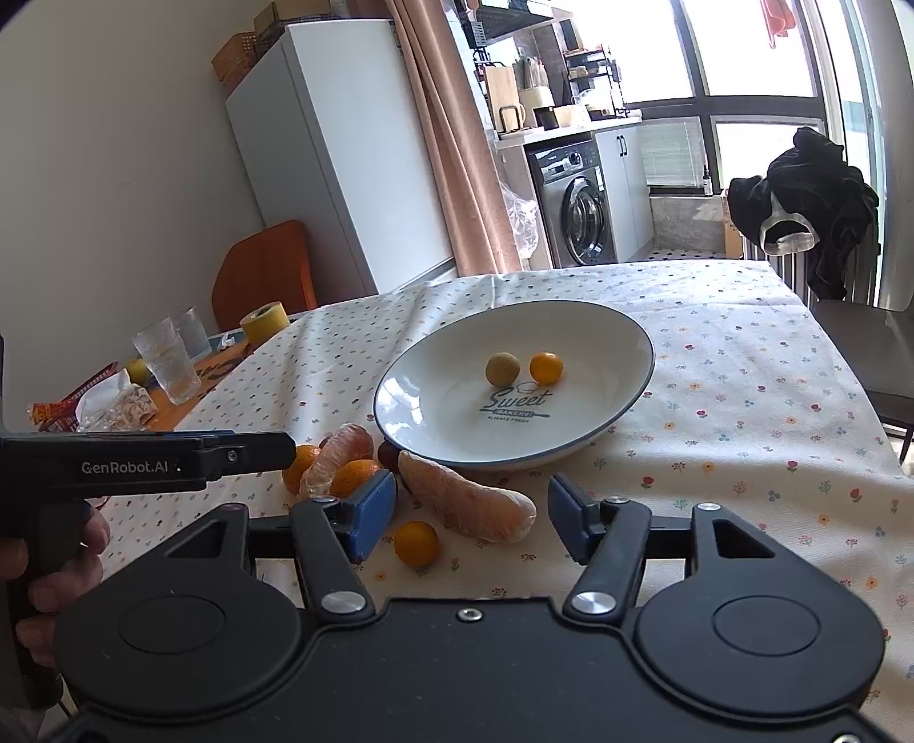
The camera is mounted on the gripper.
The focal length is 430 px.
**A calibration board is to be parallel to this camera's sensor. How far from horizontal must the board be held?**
about 61 deg

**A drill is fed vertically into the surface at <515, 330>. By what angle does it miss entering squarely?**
about 38 deg

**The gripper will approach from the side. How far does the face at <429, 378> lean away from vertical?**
about 48 deg

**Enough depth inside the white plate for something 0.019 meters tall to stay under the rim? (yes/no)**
yes

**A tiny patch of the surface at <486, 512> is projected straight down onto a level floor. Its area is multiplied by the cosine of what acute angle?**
about 73 deg

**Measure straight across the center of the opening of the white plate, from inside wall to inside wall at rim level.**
about 0.192 meters

